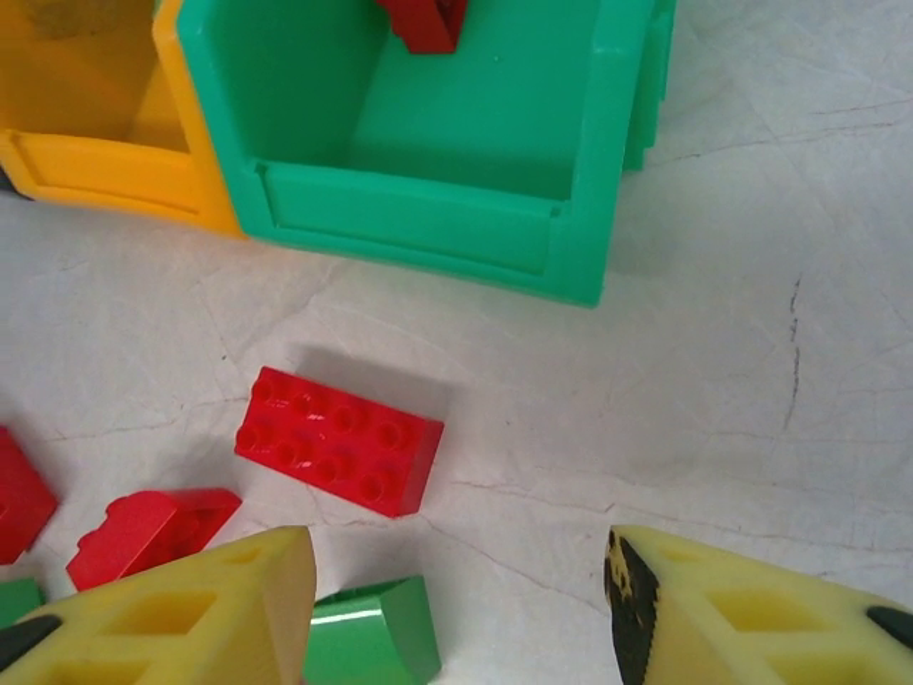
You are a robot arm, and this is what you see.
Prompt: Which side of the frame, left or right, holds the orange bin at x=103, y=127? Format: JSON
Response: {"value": "left"}

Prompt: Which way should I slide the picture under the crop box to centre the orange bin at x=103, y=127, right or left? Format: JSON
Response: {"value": "right"}

